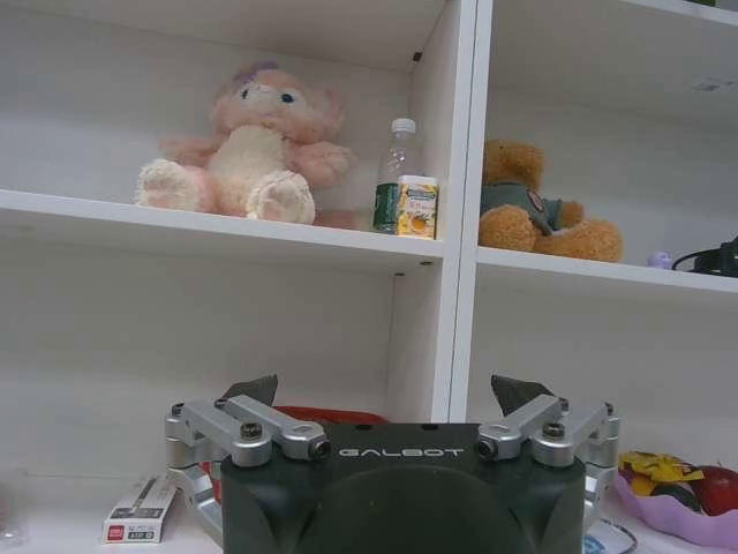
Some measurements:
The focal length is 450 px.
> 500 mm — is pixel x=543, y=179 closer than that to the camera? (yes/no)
No.
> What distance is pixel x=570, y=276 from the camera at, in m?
About 0.529 m.
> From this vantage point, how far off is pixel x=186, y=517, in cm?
About 53.6 cm.
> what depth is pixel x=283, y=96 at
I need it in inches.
About 23.7 in.
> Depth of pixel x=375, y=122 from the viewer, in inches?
About 29.0 in.
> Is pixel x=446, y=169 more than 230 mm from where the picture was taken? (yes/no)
Yes.
